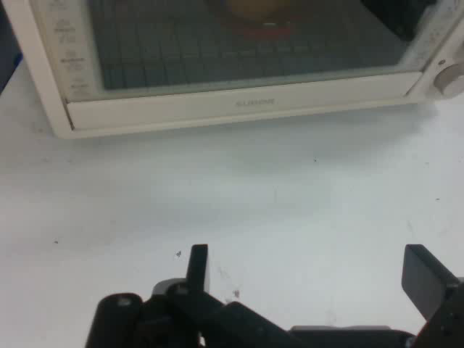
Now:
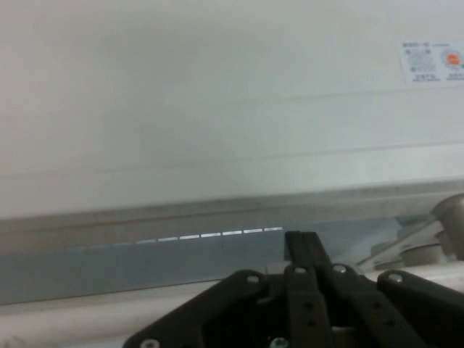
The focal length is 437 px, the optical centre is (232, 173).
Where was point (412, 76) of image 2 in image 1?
out of view
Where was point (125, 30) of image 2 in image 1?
out of view
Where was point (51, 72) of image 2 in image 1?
out of view
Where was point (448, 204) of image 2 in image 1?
out of view
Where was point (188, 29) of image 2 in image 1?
out of view
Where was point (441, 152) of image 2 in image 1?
out of view
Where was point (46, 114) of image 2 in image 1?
out of view
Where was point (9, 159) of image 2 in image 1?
out of view
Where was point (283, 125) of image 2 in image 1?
out of view
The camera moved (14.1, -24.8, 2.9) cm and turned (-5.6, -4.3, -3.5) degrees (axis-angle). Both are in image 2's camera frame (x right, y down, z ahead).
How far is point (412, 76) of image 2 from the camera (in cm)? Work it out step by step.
Match in image 1: out of view, so can't triangulate
Depth ~ 25.8 cm
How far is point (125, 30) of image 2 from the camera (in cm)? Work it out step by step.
Match in image 1: out of view, so can't triangulate
Depth ~ 24.7 cm
